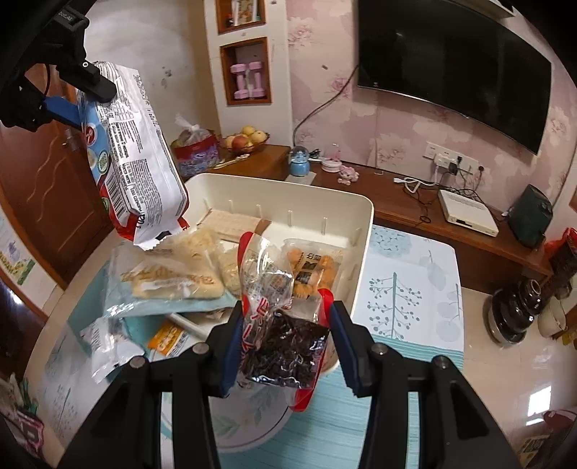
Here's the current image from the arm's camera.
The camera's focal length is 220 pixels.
Q: Figure out whether pixel (422, 380) or pixel (333, 403) is nearer the camera.
A: pixel (422, 380)
Q: I'd like the distance from the camera to pixel (316, 135).
A: 112.5 centimeters
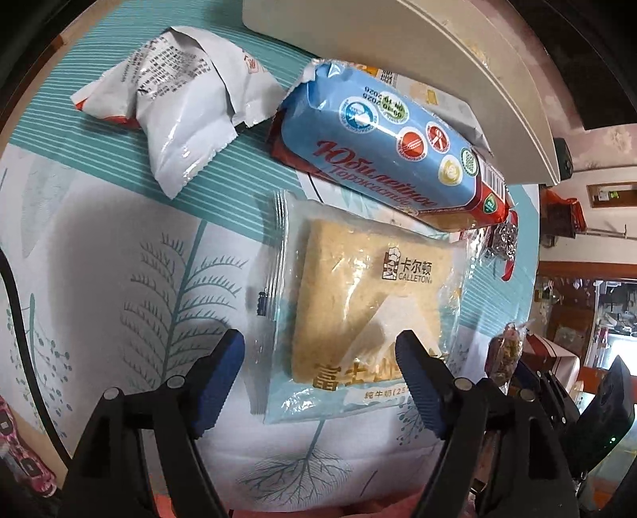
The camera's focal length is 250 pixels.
Q: Figure out whether pixel (468, 344) or pixel (155, 355) is nearer the camera.
A: pixel (155, 355)
Q: I'd like the distance from the camera to pixel (205, 322).
A: 11.9 centimeters
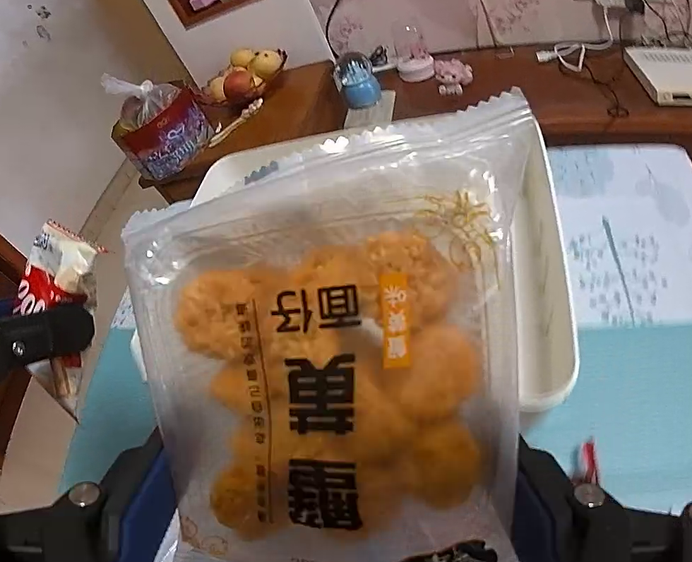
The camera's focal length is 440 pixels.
Q: Figure out whether pixel (256, 347) or pixel (601, 325) is nearer the camera.
A: pixel (256, 347)
Q: I'd like the distance from the camera to pixel (380, 363).
A: 8.2 centimeters
